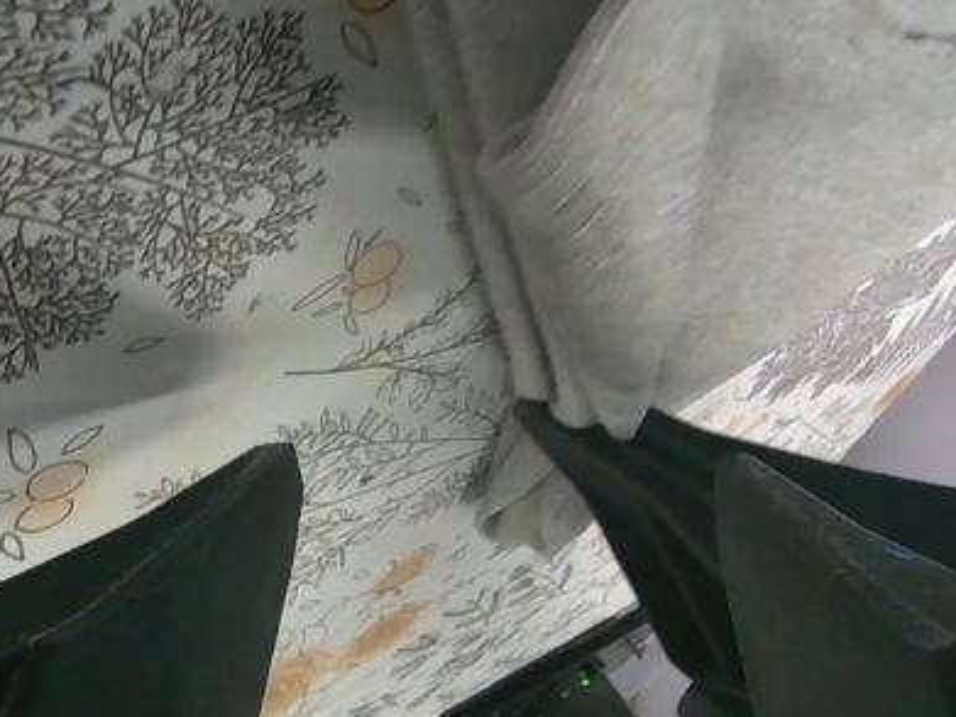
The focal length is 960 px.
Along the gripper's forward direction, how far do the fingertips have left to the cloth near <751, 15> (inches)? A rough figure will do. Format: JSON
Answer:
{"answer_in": 3}
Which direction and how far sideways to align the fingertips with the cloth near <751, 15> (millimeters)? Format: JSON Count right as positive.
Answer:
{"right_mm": 45}
